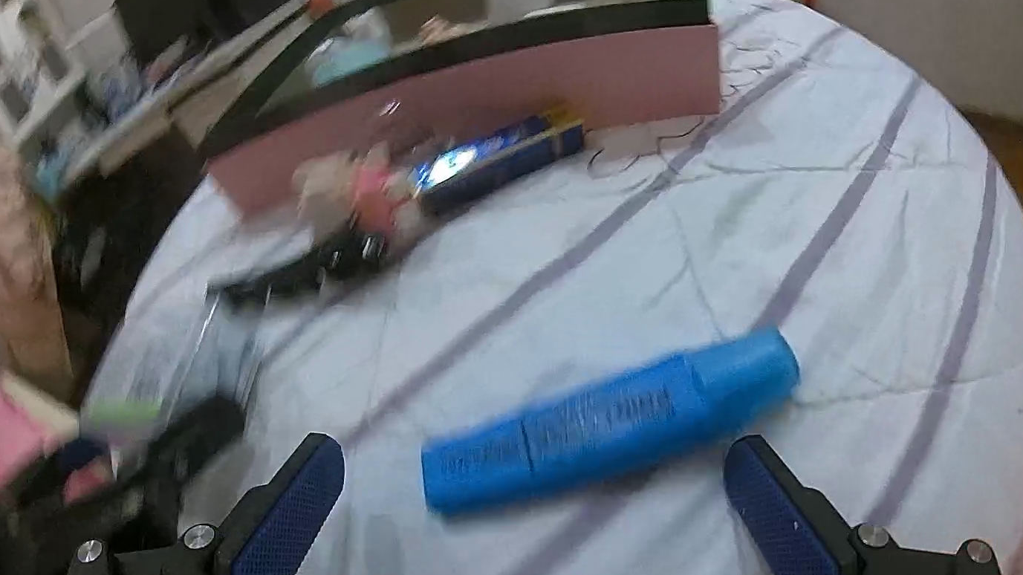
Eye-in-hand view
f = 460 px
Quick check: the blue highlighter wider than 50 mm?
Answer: no
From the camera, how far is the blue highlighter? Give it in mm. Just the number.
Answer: 109
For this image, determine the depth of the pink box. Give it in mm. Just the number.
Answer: 192
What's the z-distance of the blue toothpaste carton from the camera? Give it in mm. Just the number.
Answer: 184
